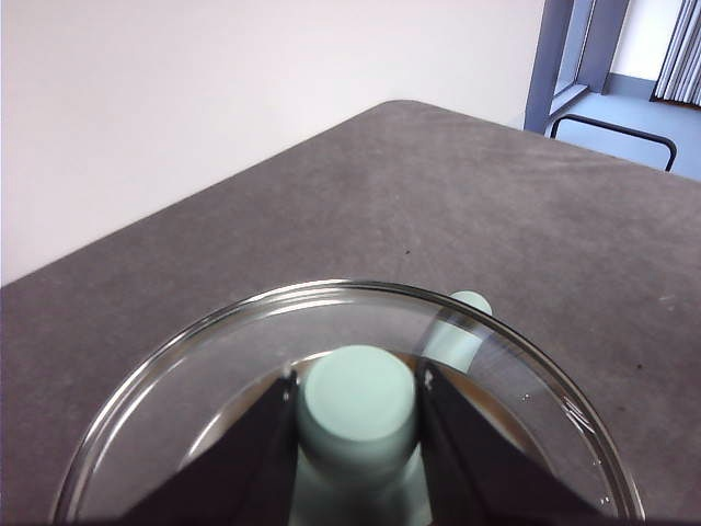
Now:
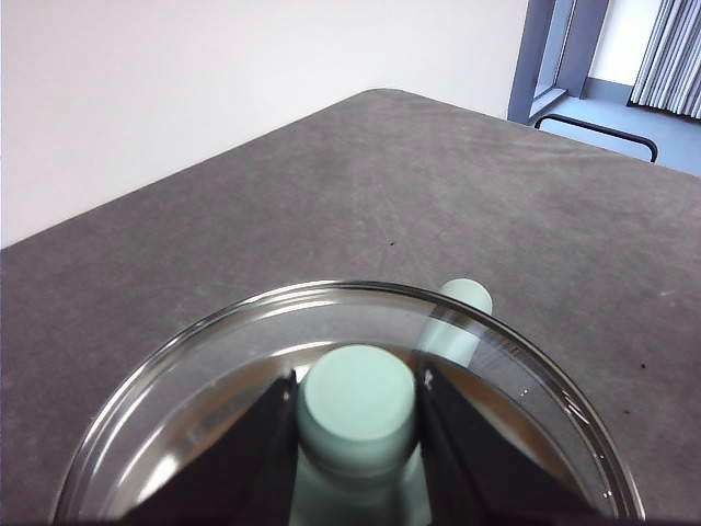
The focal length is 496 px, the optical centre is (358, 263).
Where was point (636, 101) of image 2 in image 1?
[661, 95]
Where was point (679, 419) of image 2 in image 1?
[670, 415]
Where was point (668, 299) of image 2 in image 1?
[667, 303]
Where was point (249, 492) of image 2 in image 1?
on the gripper
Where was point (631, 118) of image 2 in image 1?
[654, 114]
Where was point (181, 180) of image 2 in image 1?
[213, 193]
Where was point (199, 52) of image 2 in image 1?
[229, 75]
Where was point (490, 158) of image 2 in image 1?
[502, 167]
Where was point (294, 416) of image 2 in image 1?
on the gripper
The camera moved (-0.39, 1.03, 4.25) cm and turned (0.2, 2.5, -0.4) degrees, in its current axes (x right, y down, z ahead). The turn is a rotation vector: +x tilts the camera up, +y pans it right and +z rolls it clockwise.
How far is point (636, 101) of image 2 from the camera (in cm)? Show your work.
In image 1: (661, 95)
Lens distortion: small
Corrected for the turn = (661, 95) rotated by (-0.2, -2.5, 0.4) degrees = (633, 103)
Disparity in x = 633 − 636 = -3 px, too small to triangulate
Depth ≈ 297.7 cm
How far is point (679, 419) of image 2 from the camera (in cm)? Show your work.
In image 1: (670, 415)
Lens distortion: small
Corrected for the turn = (670, 415) rotated by (-0.2, -2.5, 0.4) degrees = (640, 415)
Disparity in x = 640 − 679 = -39 px
Pixels from centre = 640 − 358 = 282 px
Depth = (focal length × move right − pixels from centre × move ahead) ÷ disparity = (496 × (-0.39) − 282 × 4.25) ÷ (-39) = (-193.44 − 1198.5) ÷ (-39) = -1391.94 ÷ (-39) = 35.7 cm
